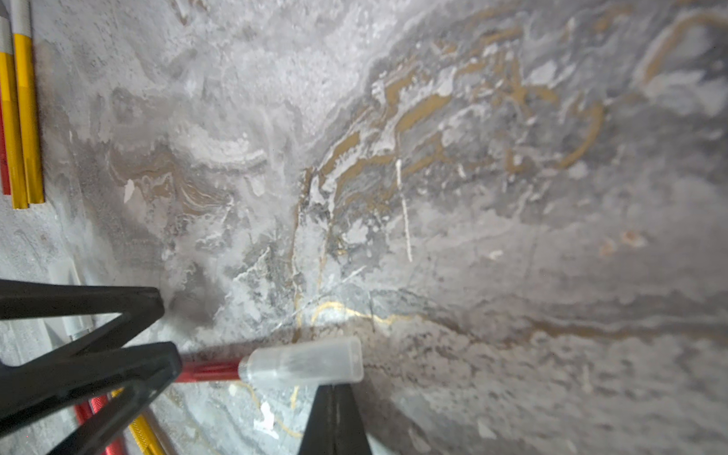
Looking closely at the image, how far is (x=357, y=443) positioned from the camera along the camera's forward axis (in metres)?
0.07

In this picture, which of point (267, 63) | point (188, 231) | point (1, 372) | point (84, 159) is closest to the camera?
point (1, 372)

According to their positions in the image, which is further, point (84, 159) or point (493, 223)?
point (84, 159)

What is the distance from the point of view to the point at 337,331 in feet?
0.32

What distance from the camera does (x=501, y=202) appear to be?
0.250ft

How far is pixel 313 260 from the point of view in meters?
0.10

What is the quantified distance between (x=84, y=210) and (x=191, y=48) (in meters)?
0.12

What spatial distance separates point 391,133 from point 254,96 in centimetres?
5.3

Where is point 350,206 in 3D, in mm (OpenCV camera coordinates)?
(-5, -6, 92)

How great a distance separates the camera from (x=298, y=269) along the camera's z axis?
102mm

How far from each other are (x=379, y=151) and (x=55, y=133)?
0.691ft

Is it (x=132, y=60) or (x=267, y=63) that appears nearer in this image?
(x=267, y=63)

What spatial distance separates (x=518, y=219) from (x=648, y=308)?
2.9 cm

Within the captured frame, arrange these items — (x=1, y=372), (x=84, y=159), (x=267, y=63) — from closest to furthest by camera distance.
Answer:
(x=1, y=372) → (x=267, y=63) → (x=84, y=159)

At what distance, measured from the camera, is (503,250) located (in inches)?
3.03

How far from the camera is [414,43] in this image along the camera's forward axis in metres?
0.08

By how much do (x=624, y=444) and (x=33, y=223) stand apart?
1.054 ft

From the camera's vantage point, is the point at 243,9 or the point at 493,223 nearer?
the point at 493,223

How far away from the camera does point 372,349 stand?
0.308ft

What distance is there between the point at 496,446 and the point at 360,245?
0.06 m

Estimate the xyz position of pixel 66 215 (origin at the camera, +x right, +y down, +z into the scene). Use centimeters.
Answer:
(-18.8, -0.7, 16.9)

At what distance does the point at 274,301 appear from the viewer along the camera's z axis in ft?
0.35

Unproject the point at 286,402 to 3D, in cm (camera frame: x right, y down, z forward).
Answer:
(-3.0, 6.2, 11.0)
